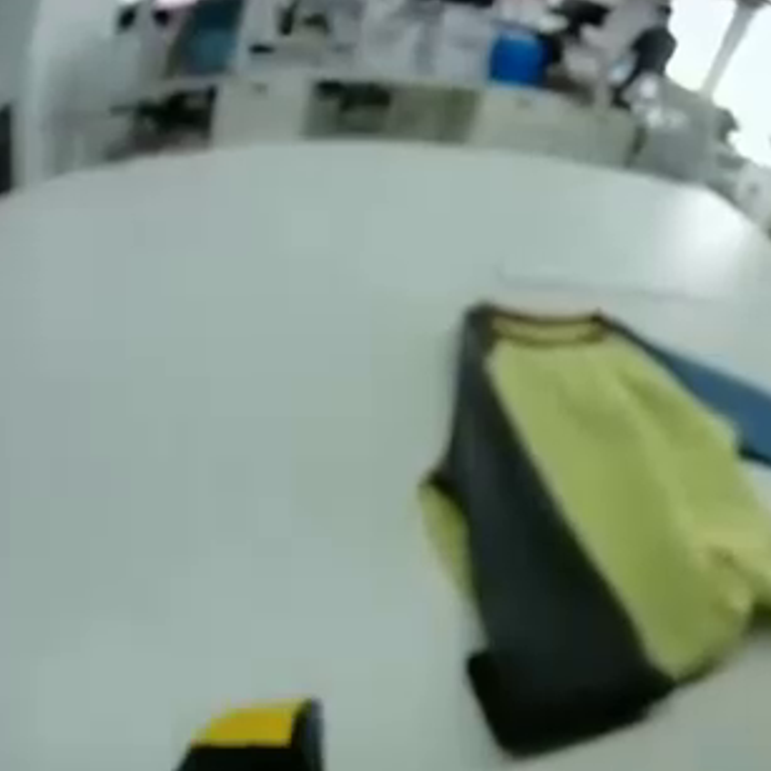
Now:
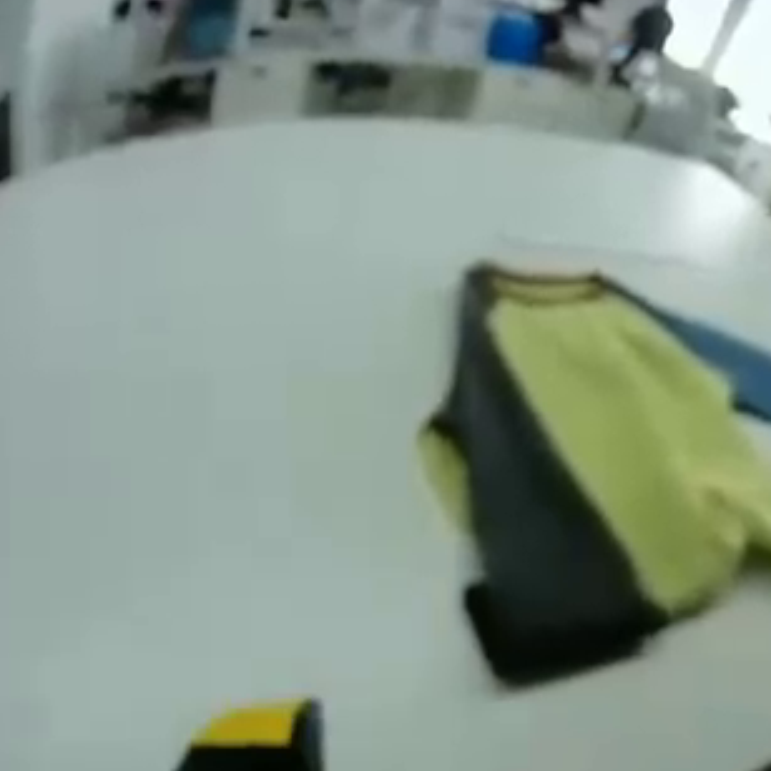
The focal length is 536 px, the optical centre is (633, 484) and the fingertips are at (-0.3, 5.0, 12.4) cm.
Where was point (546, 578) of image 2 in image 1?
[548, 645]
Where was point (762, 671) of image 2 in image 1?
[766, 733]
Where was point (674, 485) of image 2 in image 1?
[679, 545]
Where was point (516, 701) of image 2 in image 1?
out of view
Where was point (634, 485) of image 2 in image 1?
[637, 544]
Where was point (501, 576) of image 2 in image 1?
[503, 643]
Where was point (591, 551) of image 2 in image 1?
[594, 615]
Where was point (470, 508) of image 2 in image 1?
[471, 570]
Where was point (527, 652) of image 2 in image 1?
[531, 720]
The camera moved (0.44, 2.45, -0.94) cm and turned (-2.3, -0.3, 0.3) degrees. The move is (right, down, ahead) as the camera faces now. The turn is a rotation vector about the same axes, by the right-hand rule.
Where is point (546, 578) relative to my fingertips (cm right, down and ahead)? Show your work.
Match in image 1: (548, 645)
Lens distortion: too large to triangulate
Estimated depth ≈ 28.3 cm
Right of the camera ≈ -4.7 cm
Down from the camera ≈ 5.1 cm
Offset = (right, down, depth) - fingertips = (-4.7, 5.1, 28.3) - (-0.3, 5.0, 12.4) = (-4.4, 0.1, 15.9) cm
If I closed now, would that point be between the fingertips? no
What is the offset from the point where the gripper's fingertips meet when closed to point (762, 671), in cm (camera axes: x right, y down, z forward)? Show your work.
Match in image 1: (766, 733)
Lens distortion: too large to triangulate
Estimated depth ≈ 32.0 cm
Right of the camera ≈ 8.2 cm
Down from the camera ≈ 12.0 cm
Offset = (right, down, depth) - fingertips = (8.2, 12.0, 32.0) - (-0.3, 5.0, 12.4) = (8.5, 7.0, 19.6) cm
If I closed now, would that point be between the fingertips? no
